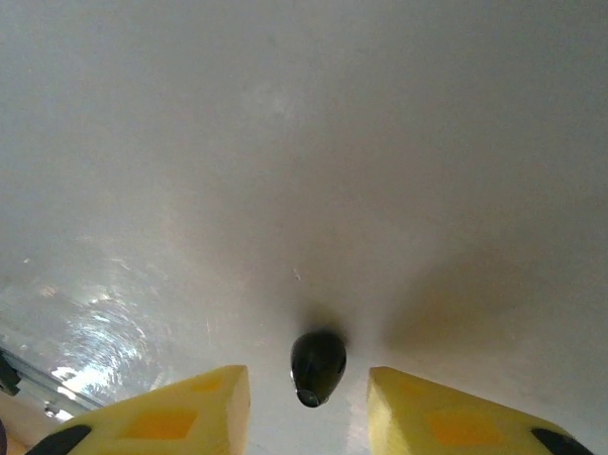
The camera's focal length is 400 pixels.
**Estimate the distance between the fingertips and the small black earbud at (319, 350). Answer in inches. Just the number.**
0.4

